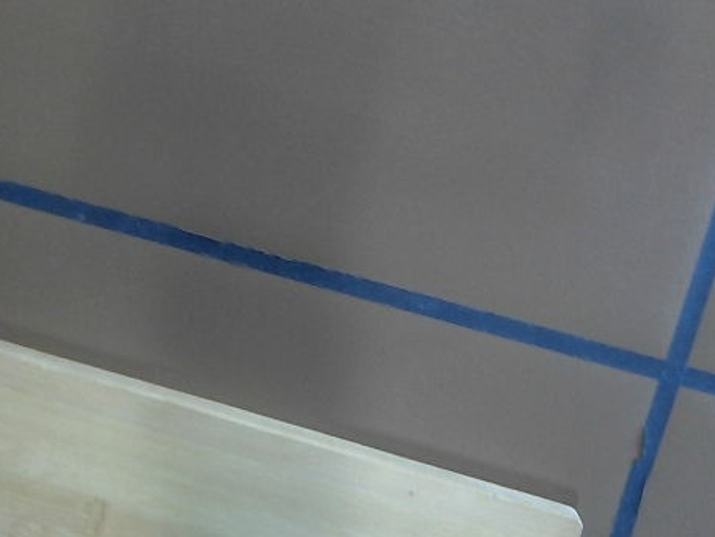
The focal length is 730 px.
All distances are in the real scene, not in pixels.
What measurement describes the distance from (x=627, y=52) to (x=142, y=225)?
0.787 ft

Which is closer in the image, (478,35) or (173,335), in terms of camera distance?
(478,35)

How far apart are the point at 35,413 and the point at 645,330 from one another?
284 millimetres

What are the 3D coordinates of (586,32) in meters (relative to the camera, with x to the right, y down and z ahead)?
(0.106, -0.109, 0.325)

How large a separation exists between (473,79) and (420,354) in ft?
0.431

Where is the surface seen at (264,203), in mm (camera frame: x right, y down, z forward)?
(-43, -31, 342)

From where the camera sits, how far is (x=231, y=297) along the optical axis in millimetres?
347

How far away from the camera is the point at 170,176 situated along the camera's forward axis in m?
0.343

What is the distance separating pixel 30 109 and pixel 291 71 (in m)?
0.123

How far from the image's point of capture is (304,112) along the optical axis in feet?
1.103

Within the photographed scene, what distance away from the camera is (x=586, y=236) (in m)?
0.335

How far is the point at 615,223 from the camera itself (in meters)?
0.333

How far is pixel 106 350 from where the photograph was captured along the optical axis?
13.89 inches

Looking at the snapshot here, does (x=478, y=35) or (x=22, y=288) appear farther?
(x=22, y=288)

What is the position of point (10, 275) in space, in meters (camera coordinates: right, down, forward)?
(-0.163, 0.003, 0.351)

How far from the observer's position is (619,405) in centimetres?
34.3

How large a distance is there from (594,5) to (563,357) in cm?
16.5

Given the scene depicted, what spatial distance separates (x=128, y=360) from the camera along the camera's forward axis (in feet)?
1.157

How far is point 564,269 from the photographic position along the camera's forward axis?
337 millimetres

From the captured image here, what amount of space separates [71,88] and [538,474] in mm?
285
